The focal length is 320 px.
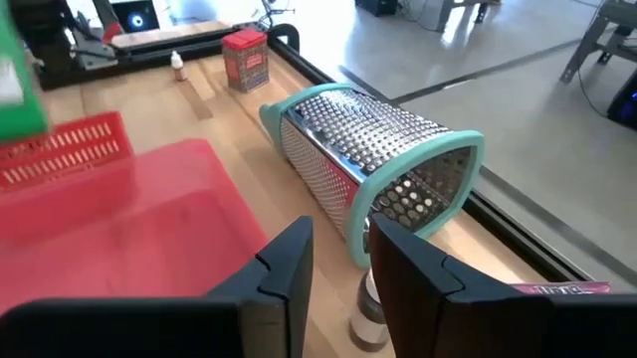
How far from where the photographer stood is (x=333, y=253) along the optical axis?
0.327m

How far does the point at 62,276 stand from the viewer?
0.297 metres

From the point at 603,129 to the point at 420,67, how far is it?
1.268 metres

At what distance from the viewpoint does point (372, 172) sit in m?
0.252

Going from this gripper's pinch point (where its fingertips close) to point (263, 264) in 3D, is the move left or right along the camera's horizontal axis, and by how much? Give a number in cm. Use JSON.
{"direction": "left", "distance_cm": 2.2}

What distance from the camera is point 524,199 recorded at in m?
1.625

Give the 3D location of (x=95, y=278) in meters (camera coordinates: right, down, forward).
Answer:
(-0.205, 0.095, 0.297)

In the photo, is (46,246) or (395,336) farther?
(46,246)

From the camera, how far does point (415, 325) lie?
0.071m

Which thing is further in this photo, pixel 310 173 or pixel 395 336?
pixel 310 173

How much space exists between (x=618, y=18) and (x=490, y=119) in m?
1.134

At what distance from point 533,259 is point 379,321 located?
200 mm

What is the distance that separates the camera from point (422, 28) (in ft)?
10.339

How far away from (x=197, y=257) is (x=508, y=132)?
7.095 ft

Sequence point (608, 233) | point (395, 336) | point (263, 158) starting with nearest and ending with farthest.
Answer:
1. point (395, 336)
2. point (263, 158)
3. point (608, 233)

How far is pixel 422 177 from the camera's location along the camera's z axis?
35.9 cm

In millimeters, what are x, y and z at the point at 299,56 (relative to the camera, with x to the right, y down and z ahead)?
(-33, -230, 616)

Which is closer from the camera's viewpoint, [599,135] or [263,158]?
[263,158]

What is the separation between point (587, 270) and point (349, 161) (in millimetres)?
1607

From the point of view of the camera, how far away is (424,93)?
2.278 meters

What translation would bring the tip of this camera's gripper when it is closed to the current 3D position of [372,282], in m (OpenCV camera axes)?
(0.026, 0.051, 0.102)

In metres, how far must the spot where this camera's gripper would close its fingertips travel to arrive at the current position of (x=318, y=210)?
0.259

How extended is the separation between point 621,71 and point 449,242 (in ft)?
11.200

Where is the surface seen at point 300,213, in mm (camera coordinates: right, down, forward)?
(-18, 41, 362)

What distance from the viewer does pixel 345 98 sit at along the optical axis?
364 mm

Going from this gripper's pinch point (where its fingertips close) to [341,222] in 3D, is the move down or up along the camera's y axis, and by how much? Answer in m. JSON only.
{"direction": "down", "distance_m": 0.022}

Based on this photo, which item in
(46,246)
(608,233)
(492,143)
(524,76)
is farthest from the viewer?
(524,76)
